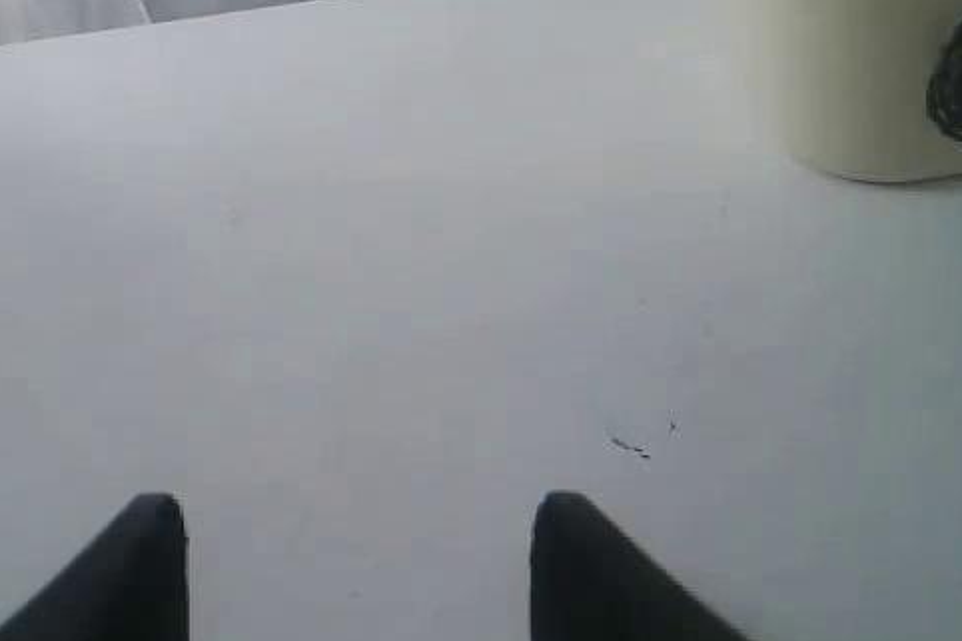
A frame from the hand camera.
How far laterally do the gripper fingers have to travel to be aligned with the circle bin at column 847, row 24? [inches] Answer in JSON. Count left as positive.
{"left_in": -7.1}
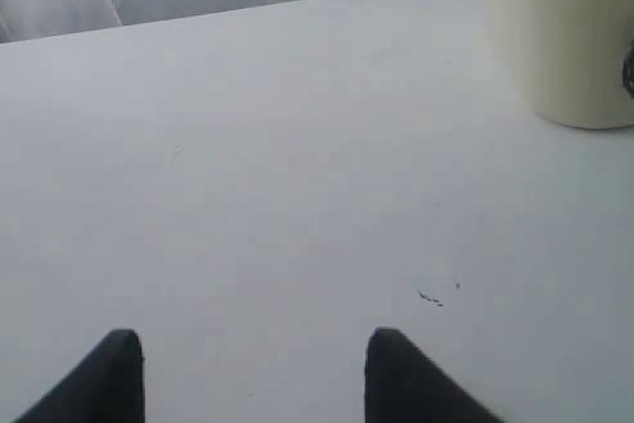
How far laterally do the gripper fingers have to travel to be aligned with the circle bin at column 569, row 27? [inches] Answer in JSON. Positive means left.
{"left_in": -7.0}
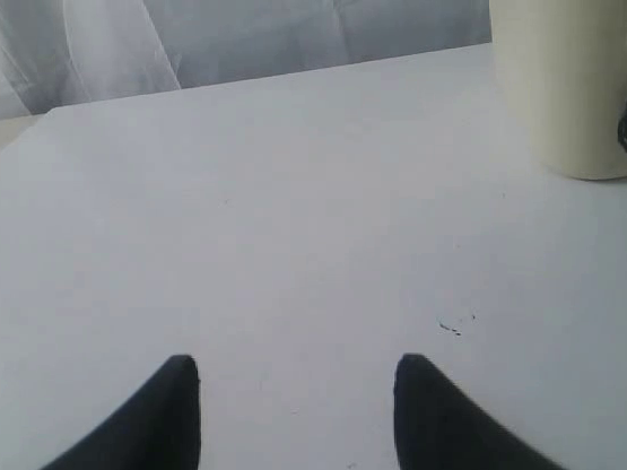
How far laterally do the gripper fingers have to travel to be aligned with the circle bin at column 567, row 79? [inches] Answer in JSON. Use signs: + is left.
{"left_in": -6.8}
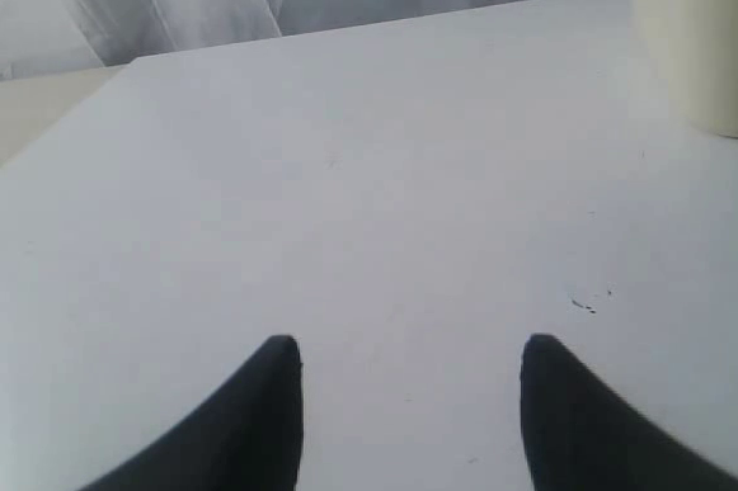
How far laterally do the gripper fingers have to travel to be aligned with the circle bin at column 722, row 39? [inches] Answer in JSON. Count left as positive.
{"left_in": -7.0}
